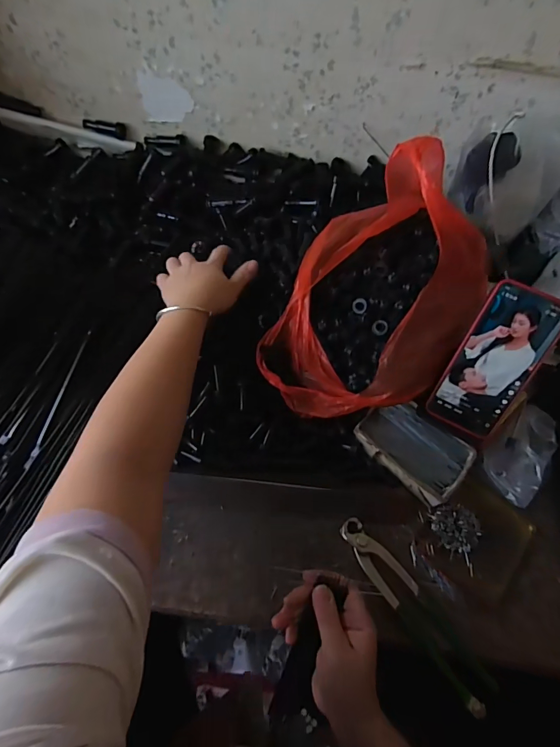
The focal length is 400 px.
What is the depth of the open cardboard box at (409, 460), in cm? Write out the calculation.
Opposite edges: (367, 413), (461, 482)
Real size across the view ≈ 14.1 cm
Apparent size = √((461 − 367)² + (482 − 413)²) = 117 px
Depth = focal length × real size / apparent size = 400 × 14.1 / 117 = 48.2 cm
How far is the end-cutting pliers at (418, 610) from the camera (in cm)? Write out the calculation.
Opposite edges: (342, 524), (485, 707)
Real size across the view ≈ 23.7 cm
Apparent size = √((485 − 342)² + (707 − 524)²) = 232 px
Depth = focal length × real size / apparent size = 400 × 23.7 / 232 = 40.9 cm
